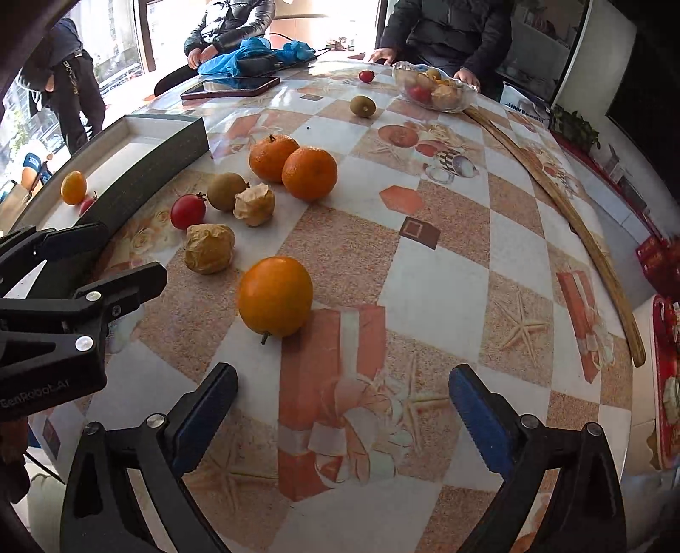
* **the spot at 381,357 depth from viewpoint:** 4.8 inches
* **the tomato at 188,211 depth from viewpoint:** 5.4 inches
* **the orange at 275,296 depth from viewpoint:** 4.0 inches
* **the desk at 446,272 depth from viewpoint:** 5.9 inches
